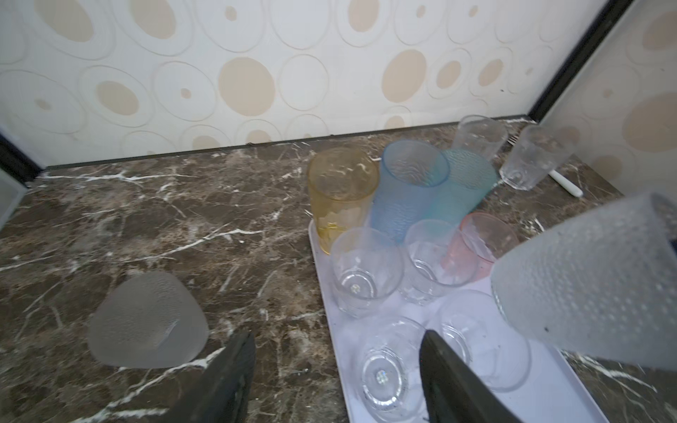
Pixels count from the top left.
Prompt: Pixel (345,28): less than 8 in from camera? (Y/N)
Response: N

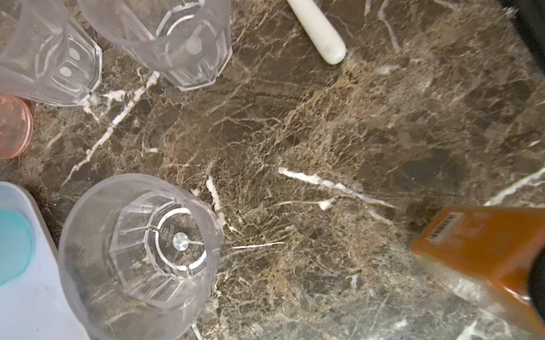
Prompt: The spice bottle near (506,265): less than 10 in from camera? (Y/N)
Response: Y

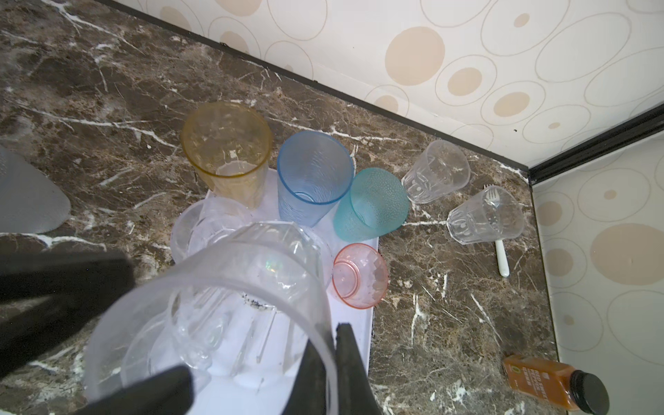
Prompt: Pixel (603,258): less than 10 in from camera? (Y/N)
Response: N

